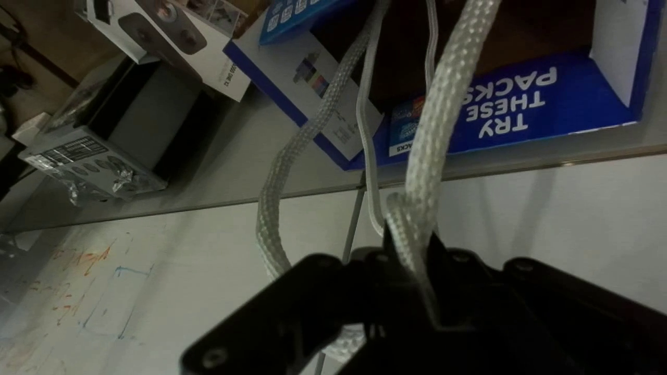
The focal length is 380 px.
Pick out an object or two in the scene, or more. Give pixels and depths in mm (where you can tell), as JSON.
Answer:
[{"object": "box", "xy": [526, 114], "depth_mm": 296}, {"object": "braided ropes", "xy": [437, 110]}]

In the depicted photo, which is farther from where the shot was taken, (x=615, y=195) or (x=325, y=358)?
(x=325, y=358)

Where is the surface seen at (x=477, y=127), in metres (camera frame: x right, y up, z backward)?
(0.118, 0.052, -0.318)

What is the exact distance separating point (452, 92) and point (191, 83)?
603mm

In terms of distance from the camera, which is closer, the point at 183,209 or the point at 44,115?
the point at 183,209

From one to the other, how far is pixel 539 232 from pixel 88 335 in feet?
1.871

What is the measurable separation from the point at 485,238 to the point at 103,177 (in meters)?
0.579

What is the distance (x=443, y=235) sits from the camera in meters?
0.327

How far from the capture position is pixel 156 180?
576 mm

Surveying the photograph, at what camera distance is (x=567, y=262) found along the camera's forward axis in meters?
0.264

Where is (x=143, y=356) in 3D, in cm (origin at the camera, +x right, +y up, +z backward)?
(-22.3, -19.4, -44.3)

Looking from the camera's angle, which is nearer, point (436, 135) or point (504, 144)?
point (436, 135)

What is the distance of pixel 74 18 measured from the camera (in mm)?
625

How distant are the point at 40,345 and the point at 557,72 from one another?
754mm

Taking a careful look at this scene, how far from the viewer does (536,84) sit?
0.998 feet

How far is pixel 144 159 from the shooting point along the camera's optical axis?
56.2 centimetres

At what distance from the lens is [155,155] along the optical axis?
577 mm

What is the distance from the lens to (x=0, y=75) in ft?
2.573
